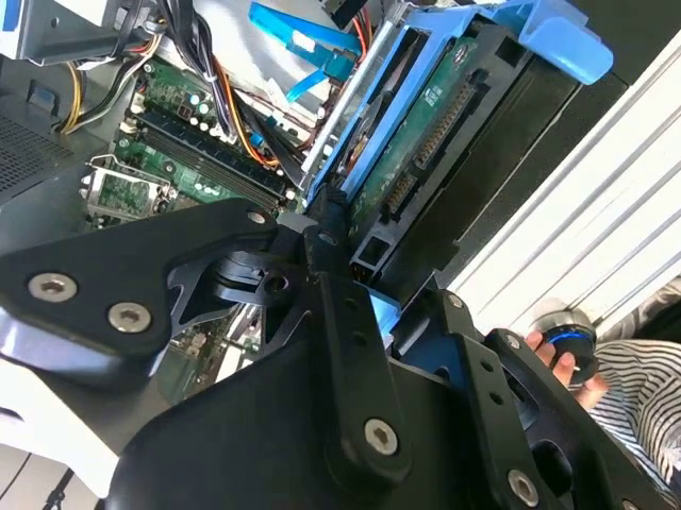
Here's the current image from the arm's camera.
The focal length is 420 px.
Q1. How far is point (610, 72) from me, looking through this camera?
A1. 0.18 metres

Q2. How far away does point (633, 290) sit from the point where this was shot?
A2. 0.44 metres

Q3. Can you tell how far point (302, 347) is from the camera?
A3. 0.09 metres

